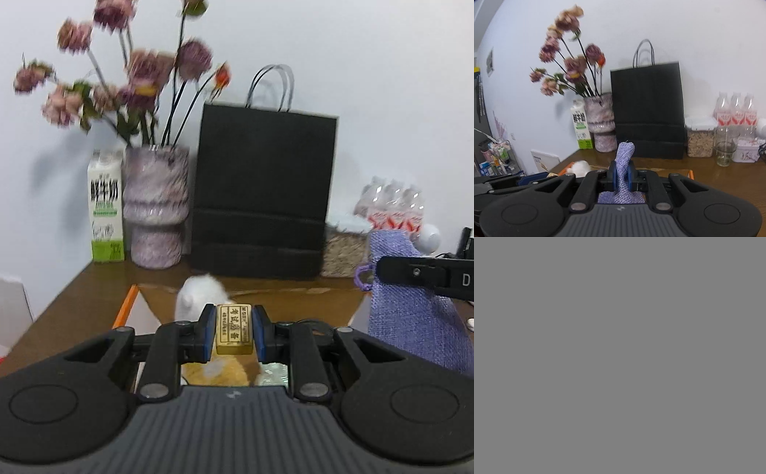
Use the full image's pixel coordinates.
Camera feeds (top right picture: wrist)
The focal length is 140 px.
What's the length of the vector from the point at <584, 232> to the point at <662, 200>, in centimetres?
3.8

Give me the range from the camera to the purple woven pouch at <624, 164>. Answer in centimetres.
11.6

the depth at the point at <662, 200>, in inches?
2.2

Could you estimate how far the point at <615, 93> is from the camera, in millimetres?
524

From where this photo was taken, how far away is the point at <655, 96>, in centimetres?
45.9

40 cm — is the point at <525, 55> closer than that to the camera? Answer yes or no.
No.

